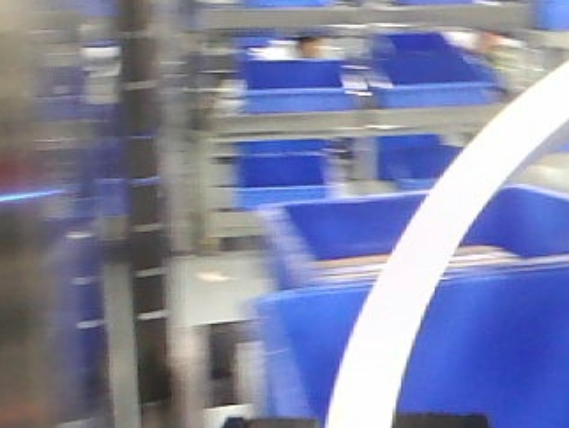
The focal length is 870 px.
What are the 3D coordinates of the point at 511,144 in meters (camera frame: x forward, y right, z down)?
(0.118, 0.031, -0.009)

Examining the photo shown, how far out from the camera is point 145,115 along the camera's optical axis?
0.851m

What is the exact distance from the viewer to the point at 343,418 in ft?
0.354

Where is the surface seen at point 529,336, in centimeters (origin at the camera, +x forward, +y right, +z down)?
(64.4, 18.1, 9.1)

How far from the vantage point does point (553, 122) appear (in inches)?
4.74

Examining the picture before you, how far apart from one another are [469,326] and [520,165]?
0.537 m

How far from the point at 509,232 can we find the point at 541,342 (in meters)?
0.470

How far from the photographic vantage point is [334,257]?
1088mm

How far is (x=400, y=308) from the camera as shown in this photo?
0.107 m

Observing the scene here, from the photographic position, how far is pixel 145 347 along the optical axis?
0.881 m

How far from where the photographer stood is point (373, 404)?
0.354 feet

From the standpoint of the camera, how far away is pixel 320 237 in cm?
109.5

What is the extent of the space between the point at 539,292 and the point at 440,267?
0.552 meters

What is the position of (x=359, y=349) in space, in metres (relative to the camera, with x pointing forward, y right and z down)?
(0.109, 0.009, 0.017)

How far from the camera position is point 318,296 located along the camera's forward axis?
62.7 centimetres
